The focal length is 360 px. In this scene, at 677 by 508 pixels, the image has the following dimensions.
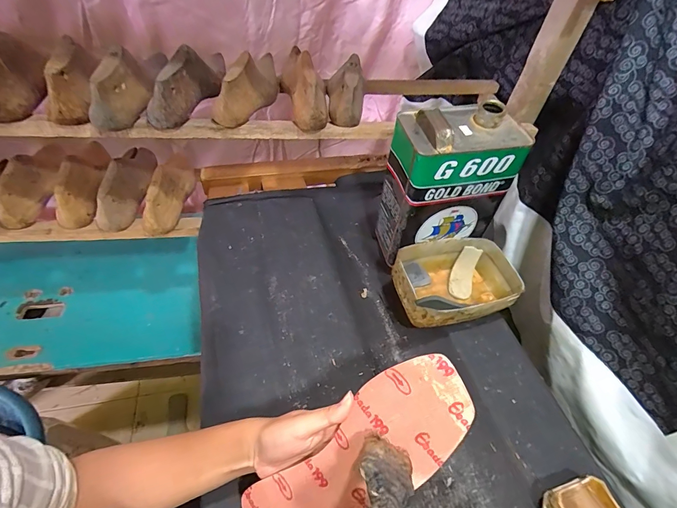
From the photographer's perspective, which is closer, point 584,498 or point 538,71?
point 584,498

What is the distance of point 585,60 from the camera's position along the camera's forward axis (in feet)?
1.904

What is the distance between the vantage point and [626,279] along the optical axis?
0.553 m

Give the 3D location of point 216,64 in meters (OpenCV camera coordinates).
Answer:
(-0.223, -0.346, 0.650)

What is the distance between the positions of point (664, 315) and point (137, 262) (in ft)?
3.395

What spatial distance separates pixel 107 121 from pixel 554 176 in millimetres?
761

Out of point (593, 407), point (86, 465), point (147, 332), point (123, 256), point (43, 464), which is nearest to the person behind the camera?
point (43, 464)

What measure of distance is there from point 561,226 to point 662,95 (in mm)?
224

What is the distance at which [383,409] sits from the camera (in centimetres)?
30.6

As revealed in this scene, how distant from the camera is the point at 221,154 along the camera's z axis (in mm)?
995

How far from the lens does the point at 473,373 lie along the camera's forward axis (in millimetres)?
506

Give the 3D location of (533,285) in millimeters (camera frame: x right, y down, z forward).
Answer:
(441, 70, 803)

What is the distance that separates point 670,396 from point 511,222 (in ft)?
1.277

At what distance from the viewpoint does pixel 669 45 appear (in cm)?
49.8

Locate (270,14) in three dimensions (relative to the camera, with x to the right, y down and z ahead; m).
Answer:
(-0.156, -0.545, 0.808)

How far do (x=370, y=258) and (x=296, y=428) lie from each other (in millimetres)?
400

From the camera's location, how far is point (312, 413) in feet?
1.051

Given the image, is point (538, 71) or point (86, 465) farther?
point (538, 71)

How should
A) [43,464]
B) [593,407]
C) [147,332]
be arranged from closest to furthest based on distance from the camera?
1. [43,464]
2. [593,407]
3. [147,332]

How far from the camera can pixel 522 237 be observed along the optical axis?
76.6 centimetres

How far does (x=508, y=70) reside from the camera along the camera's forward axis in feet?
2.378

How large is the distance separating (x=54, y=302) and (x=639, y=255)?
3.680 feet

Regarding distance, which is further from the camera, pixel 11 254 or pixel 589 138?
pixel 11 254
